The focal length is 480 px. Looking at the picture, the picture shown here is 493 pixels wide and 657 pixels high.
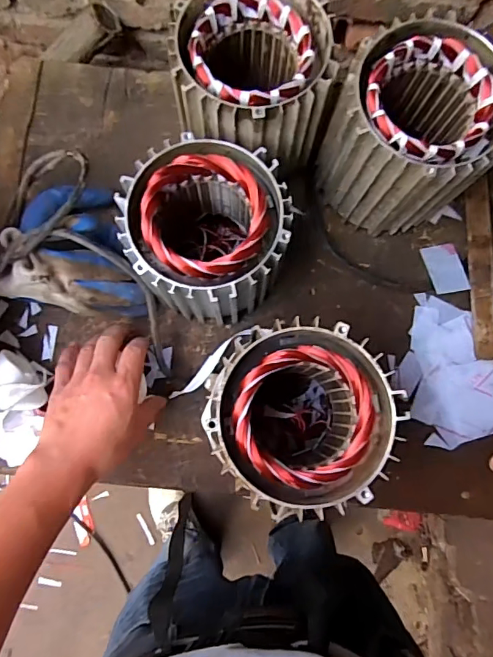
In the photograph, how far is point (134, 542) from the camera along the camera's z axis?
119.1 cm

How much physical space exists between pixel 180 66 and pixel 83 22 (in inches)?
13.65

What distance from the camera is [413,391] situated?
1.661 ft

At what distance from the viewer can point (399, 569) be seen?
118.6cm

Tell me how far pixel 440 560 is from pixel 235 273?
1.067 m

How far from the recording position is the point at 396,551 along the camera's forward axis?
47.04 inches

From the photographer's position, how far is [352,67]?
39.0 centimetres

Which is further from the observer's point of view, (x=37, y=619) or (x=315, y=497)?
(x=37, y=619)

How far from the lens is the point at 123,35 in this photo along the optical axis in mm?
670

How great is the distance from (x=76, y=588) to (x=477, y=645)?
0.943 m

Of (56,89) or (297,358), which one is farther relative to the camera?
(56,89)

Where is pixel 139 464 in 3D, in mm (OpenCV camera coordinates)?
(-108, 138, 488)

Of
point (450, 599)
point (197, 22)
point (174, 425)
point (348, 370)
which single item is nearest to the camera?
point (348, 370)

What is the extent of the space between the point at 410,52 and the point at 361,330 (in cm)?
26.1

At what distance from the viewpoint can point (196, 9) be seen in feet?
1.312

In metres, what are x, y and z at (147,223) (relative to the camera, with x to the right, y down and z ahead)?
(-0.080, -0.085, 0.391)

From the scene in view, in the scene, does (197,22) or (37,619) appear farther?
(37,619)

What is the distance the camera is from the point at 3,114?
521mm

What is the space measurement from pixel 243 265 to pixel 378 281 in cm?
18.1

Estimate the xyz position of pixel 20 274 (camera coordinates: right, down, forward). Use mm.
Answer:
(-208, -50, 442)

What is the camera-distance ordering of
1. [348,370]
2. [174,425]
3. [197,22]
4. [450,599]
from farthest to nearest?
[450,599], [174,425], [197,22], [348,370]

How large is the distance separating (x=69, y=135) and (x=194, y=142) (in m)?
0.198

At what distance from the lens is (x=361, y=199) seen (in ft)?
1.533
